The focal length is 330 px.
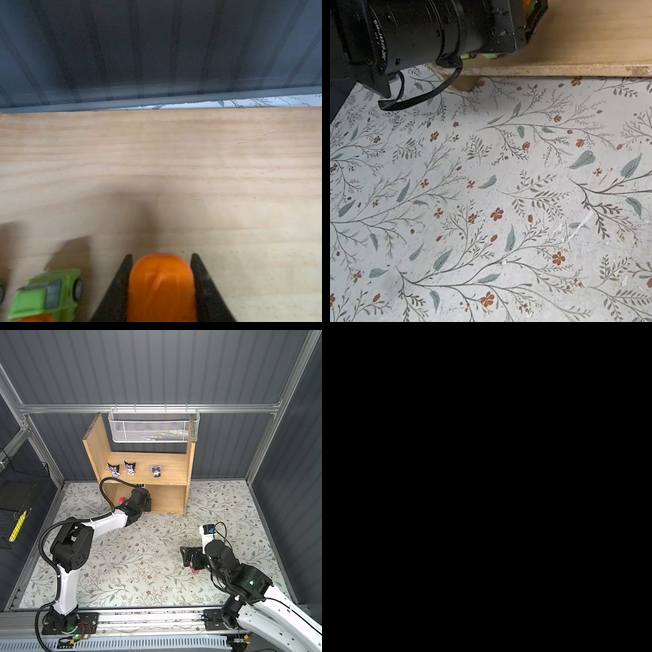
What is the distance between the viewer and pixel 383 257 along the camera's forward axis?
1.607 feet

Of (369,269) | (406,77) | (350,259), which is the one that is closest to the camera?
(369,269)

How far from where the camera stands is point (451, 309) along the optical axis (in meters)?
0.386

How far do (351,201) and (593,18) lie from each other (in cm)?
43.9

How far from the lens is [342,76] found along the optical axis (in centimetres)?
26.7

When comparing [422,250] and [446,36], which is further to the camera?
[422,250]

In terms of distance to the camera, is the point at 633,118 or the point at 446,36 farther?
the point at 633,118

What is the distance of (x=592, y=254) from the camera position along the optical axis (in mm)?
318

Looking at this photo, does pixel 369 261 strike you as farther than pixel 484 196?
Yes

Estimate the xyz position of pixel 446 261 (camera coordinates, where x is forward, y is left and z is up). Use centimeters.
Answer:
(42.6, 4.8, -11.4)

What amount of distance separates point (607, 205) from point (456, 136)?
273mm

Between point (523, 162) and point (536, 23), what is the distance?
0.499ft

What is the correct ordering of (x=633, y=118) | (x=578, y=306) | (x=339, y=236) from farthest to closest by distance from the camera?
(x=339, y=236), (x=633, y=118), (x=578, y=306)

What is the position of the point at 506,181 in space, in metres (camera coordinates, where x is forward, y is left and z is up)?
(0.437, -0.023, -0.025)

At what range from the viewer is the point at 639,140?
0.354 meters

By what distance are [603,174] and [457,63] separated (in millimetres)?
177

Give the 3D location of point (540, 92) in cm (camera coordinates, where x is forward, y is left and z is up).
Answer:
(48.6, -7.3, 9.0)

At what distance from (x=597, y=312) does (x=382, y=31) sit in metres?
0.267

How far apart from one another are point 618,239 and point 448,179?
264 mm

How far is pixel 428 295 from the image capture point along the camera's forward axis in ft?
1.360

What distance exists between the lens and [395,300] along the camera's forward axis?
1.440ft

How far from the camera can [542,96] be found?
18.84 inches

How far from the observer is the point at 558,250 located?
0.343 meters
